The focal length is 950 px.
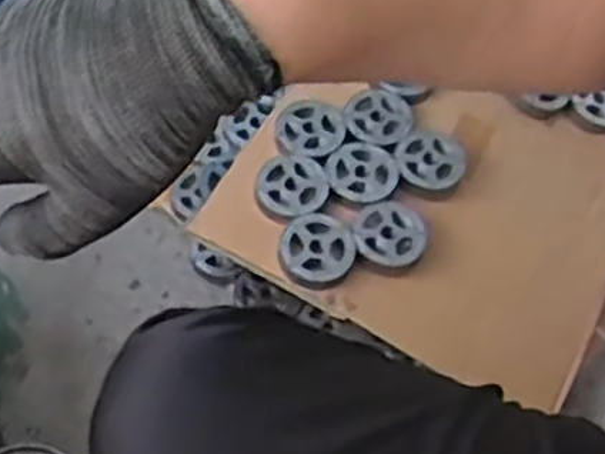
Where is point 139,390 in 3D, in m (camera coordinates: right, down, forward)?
(-0.088, 0.088, 0.517)

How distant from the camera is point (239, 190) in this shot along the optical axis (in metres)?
1.037

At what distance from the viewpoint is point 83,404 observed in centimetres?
104.7

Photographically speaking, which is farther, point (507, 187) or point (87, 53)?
point (507, 187)

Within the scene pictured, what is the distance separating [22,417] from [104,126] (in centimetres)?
76.2

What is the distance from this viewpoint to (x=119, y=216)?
1.224 ft

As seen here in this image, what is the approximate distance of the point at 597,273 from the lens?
1135 millimetres

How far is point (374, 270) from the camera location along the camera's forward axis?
1.015m

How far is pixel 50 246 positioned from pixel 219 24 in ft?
0.368

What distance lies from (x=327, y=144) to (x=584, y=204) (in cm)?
32.5

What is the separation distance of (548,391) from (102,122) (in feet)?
2.832

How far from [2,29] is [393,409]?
303 mm

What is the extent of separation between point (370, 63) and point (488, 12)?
61 mm

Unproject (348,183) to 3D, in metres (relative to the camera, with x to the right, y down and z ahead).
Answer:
(0.051, -0.048, 1.045)

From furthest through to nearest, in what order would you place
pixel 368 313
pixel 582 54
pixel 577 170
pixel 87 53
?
1. pixel 577 170
2. pixel 368 313
3. pixel 582 54
4. pixel 87 53

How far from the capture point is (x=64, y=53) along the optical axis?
0.352 m

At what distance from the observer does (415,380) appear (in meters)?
0.594

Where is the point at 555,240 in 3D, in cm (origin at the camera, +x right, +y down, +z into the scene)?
(29.9, 1.6, 112.8)

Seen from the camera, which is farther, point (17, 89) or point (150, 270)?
point (150, 270)

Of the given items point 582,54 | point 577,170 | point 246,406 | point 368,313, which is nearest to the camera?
point 582,54

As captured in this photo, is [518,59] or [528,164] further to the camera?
[528,164]

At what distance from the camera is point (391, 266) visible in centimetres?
100.9

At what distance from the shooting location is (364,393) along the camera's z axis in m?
0.549
